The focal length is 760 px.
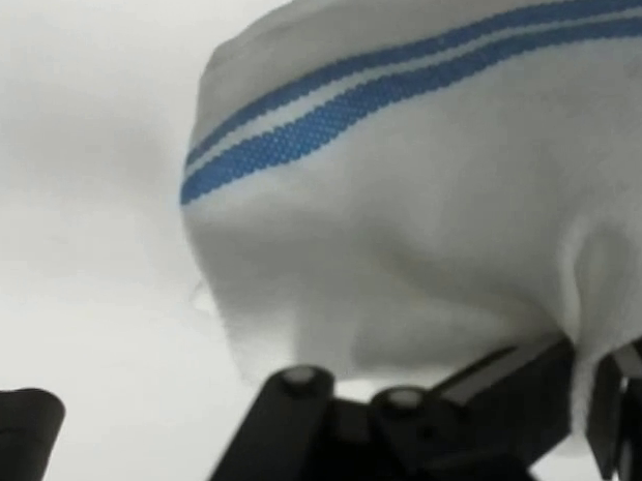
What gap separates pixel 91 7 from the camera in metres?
0.426

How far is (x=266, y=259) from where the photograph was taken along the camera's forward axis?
0.171m

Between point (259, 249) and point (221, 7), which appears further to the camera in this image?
point (221, 7)

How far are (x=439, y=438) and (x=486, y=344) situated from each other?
46 millimetres

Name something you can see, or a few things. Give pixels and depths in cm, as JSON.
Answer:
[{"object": "table", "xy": [22, 238], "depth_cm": 49.5}]

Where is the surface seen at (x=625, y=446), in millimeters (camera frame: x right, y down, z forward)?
(42, 28, 99)

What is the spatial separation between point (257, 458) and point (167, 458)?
19.93 inches

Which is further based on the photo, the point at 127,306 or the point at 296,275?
the point at 127,306

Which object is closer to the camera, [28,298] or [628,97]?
[628,97]

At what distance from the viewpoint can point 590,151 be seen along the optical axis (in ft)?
0.505

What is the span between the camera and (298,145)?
170mm

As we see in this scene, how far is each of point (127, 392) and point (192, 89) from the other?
230mm

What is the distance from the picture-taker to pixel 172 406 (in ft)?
1.841

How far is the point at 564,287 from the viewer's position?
148 millimetres

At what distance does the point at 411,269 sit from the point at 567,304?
34 mm

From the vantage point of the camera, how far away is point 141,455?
0.585m

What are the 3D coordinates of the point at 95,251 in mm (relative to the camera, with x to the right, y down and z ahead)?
(-138, 8, 499)

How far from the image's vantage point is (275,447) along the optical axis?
112mm
